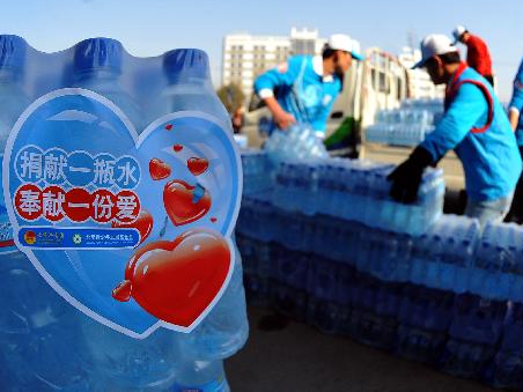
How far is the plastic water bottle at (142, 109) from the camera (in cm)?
36.2
